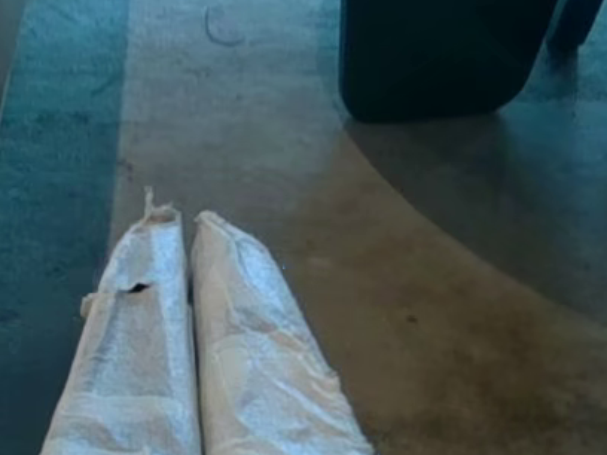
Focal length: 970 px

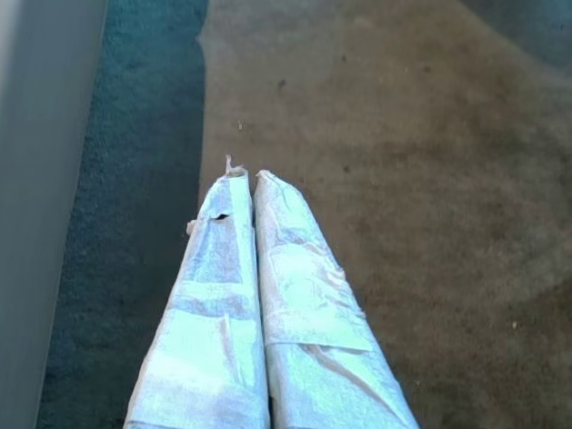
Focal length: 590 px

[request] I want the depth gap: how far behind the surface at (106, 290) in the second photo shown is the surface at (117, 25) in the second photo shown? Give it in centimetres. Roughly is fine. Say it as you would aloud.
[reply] Fifteen centimetres.
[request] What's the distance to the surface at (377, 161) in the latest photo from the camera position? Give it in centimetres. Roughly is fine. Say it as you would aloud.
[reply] Eighty-three centimetres.
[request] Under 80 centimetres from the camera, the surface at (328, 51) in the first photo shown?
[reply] Nope.
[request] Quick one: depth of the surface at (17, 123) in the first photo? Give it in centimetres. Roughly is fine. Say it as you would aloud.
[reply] One hundred twenty centimetres.
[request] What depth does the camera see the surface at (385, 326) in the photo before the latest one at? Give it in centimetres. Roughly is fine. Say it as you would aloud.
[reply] One hundred five centimetres.
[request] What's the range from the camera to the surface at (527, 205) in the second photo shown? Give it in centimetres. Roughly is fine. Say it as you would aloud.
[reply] Eighty-four centimetres.
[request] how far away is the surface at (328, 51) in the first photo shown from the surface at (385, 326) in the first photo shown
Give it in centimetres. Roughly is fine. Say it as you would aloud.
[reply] Fifty-one centimetres.
